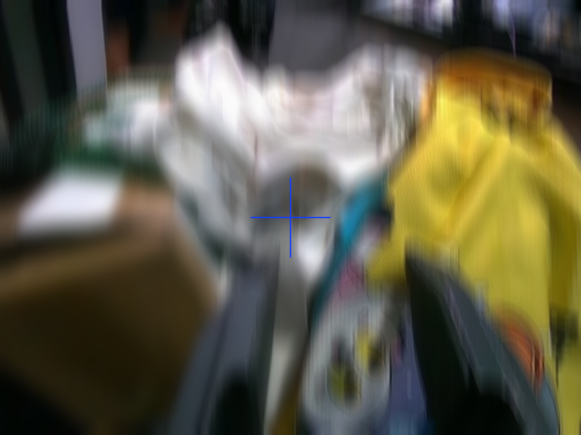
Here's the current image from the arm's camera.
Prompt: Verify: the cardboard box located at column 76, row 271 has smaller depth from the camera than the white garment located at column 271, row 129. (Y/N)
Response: Y

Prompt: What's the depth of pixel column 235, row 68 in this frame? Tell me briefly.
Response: That's 0.253 meters.

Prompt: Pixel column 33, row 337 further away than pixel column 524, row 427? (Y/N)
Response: Y

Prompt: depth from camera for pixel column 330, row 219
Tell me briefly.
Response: 0.163 meters, roughly.

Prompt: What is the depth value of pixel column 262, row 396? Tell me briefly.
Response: Pixel column 262, row 396 sits about 0.078 meters away.

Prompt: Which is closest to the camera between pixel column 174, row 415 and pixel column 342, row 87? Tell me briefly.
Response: The closer one is pixel column 174, row 415.

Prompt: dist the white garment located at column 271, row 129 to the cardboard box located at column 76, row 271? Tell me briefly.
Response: About 0.108 meters.

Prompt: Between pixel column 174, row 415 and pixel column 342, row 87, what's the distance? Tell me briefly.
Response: ~0.198 meters

